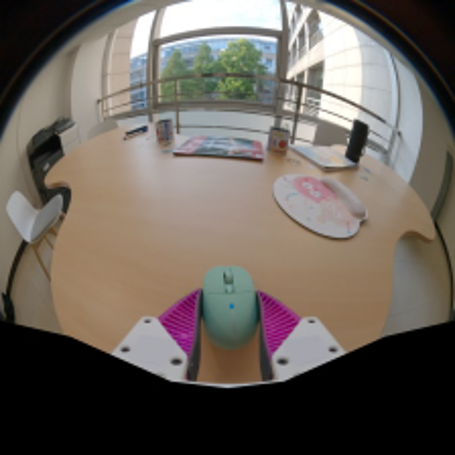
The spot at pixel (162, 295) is 0.000 m above the table.
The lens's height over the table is 0.207 m.
